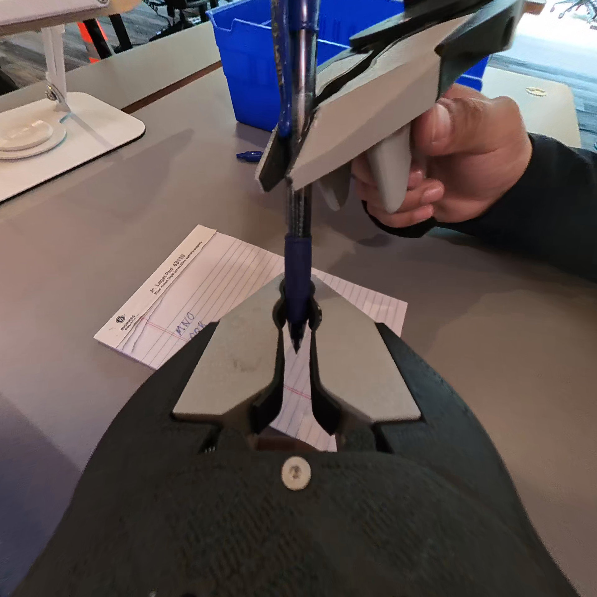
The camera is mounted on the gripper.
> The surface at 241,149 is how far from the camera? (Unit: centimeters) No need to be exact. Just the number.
31
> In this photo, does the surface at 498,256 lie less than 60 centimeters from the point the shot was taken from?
yes
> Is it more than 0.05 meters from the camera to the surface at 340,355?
yes
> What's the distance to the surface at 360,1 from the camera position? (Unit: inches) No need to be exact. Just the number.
13
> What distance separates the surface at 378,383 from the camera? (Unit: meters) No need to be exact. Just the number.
0.07
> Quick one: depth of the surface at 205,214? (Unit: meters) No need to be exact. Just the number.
0.25
